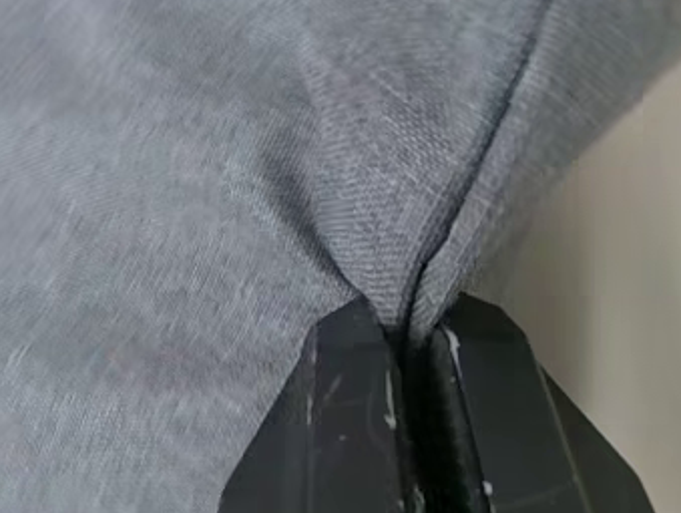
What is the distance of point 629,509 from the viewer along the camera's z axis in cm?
6.3

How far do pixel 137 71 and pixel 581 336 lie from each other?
0.259 feet

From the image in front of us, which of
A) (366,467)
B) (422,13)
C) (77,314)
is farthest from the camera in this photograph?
(77,314)

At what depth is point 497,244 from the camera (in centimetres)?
8.6

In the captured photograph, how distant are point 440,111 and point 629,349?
1.61 inches

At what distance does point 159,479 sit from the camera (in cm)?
10.4

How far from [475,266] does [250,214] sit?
0.035 m

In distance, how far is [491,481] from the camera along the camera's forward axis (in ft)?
0.209

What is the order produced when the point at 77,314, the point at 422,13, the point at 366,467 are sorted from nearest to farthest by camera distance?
the point at 366,467
the point at 422,13
the point at 77,314

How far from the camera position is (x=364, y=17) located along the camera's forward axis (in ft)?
0.327

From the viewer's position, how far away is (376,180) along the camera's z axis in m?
0.090

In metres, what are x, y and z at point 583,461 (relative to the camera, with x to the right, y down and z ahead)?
(0.020, 0.017, 0.066)

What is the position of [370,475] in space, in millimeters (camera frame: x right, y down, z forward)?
(2, 18, 64)

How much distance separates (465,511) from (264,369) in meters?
0.039

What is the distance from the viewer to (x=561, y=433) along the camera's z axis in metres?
0.068

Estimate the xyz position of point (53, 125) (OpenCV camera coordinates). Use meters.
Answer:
(-0.049, -0.022, 0.133)

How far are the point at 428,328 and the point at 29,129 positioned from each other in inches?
3.47

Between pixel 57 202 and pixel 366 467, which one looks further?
pixel 57 202

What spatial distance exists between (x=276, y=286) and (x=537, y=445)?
0.145 feet

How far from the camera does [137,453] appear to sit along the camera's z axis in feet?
0.352

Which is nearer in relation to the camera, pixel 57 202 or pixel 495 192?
pixel 495 192

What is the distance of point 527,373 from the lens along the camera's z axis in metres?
0.074

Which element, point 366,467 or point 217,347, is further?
point 217,347
